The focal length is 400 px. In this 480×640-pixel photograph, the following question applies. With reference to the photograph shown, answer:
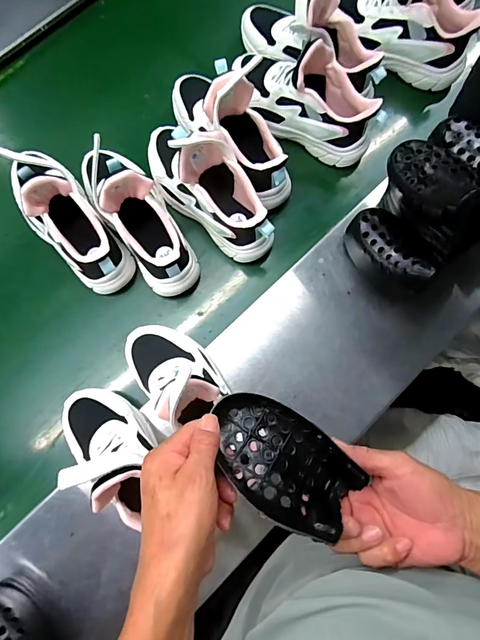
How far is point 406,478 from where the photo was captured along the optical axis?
0.342m

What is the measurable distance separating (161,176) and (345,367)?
0.392 metres

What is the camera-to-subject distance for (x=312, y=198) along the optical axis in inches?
25.06

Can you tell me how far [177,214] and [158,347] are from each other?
223 millimetres

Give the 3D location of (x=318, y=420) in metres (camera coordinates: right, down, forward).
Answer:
(0.109, 0.139, 0.556)

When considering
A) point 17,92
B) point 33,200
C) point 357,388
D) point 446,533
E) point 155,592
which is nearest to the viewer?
point 155,592

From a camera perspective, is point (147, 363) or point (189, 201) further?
point (189, 201)

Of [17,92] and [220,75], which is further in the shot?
[17,92]

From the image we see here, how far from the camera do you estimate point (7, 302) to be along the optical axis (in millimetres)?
601

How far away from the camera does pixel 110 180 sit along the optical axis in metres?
0.489

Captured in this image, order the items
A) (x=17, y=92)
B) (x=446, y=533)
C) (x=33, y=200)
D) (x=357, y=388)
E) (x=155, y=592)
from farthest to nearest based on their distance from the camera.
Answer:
(x=17, y=92)
(x=357, y=388)
(x=33, y=200)
(x=446, y=533)
(x=155, y=592)

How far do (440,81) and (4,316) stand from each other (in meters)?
0.781

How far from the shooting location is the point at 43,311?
60.1 cm

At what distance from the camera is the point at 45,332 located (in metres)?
0.598

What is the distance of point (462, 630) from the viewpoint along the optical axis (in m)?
0.260

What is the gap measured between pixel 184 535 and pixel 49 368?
400 mm

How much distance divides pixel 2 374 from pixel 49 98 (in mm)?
456

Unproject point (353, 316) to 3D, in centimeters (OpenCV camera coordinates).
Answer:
(16.5, -0.5, 58.2)

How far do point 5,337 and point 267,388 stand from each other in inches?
15.45

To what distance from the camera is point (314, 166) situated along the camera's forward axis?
2.117 feet

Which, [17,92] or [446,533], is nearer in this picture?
[446,533]

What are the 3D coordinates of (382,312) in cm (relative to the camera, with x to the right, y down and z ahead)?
(20.9, -1.0, 58.8)

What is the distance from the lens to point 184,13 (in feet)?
2.173
